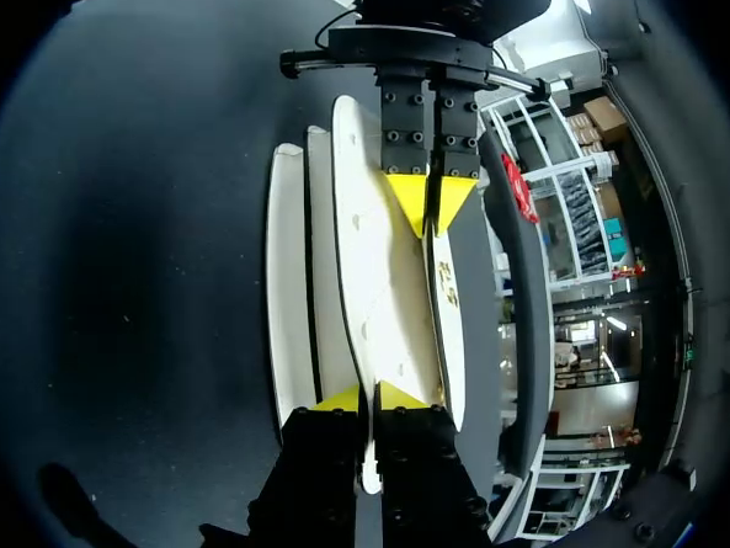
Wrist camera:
Question: does point <405, 171> sit further than 0.27 metres away from the lens
Answer yes or no.
Answer: No.

Question: please estimate depth for point <271, 330>
Answer: Approximately 0.13 metres.

Question: How far away does point <198, 160> sit from the point where this was shot?
Answer: Approximately 0.12 metres.

Question: Would point <584, 266> be more than 0.9 metres from the camera in this shot? Answer yes or no.
Answer: Yes.

Question: Measure how far point <581, 372> and point <271, 330> are from each other.
Answer: Approximately 5.17 metres.

Question: Which has the lower depth value, point <581, 372> or point <552, 361>?
Answer: Point <552, 361>.

Question: Compute the depth of point <512, 149> in camera coordinates.
Answer: Approximately 2.60 metres.

Question: What is the Euclidean distance between point <552, 361> and point <198, 160>?
Answer: Approximately 1.91 metres.

